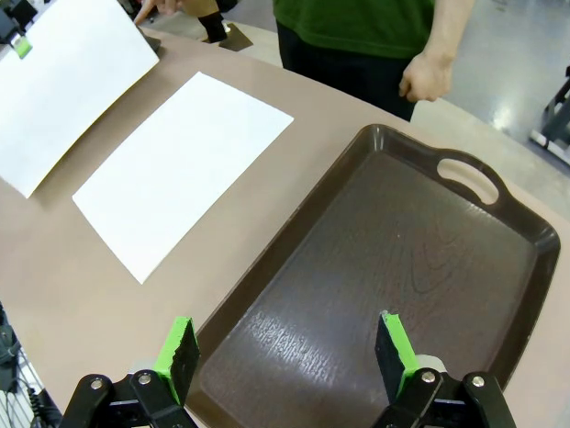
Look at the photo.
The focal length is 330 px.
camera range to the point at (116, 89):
46.3 cm
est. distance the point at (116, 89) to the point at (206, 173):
22.7 cm
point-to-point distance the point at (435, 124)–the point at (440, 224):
142.3 cm
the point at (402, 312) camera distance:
31.0 cm
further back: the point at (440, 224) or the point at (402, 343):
The point at (440, 224)
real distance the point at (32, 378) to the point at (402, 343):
71.2 cm
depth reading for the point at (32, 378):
46.4 cm
